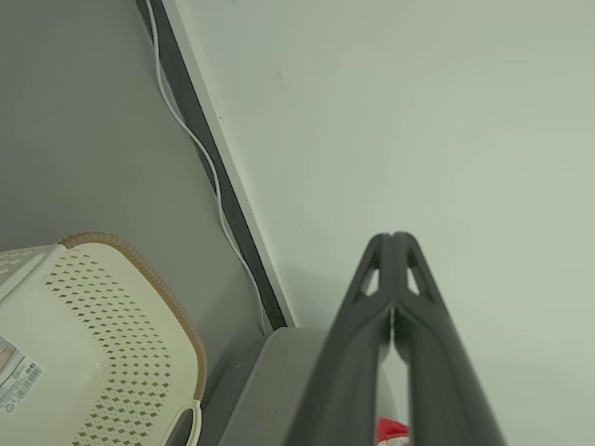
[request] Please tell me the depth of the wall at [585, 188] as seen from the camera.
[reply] 53.5 cm
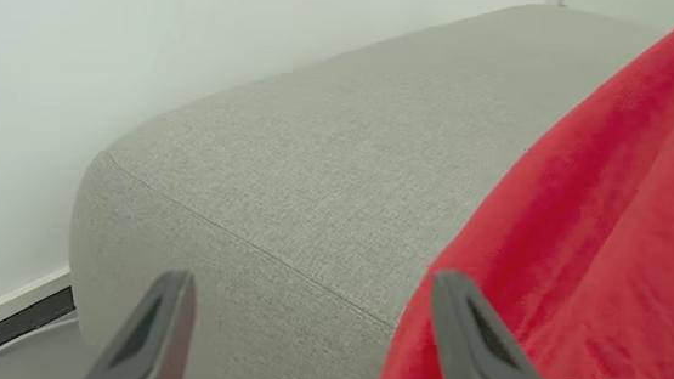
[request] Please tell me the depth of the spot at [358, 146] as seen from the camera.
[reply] 51.7 cm
